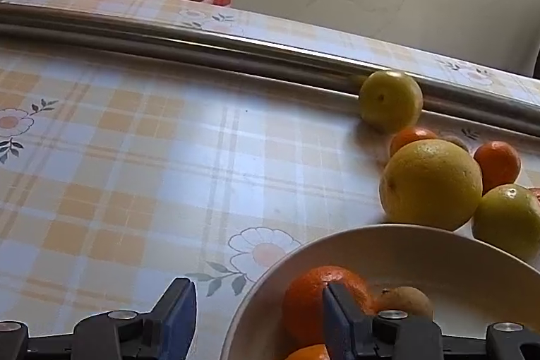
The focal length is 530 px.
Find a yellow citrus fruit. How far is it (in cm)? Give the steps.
Location: (389, 95)
Edge pixels: (359, 101), (422, 101)
Span in the image = 422 - 359 = 63 px
Physical span: about 4.5 cm
Depth = focal length * physical span / span in the image = 530 * 4.5 / 63 = 37.9 cm
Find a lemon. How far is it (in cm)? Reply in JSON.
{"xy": [432, 181], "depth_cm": 26.6}
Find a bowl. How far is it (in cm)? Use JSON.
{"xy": [475, 286], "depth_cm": 25.1}
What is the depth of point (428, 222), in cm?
27.0
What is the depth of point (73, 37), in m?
0.379
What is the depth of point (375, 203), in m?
0.310
